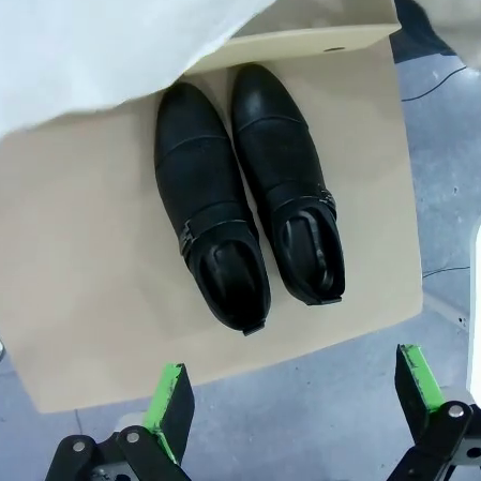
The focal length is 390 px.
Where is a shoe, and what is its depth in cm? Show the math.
Pixel: (198, 173)
Endpoints: (171, 221), (246, 199)
Apparent size = √((246 - 171)² + (221 - 199)²) = 78 px
Real size ≈ 8.2 cm
Depth = focal length × real size / apparent size = 390 × 8.2 / 78 = 41.0 cm
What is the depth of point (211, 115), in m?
0.388
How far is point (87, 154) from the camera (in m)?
0.395
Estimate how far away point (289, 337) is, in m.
0.509
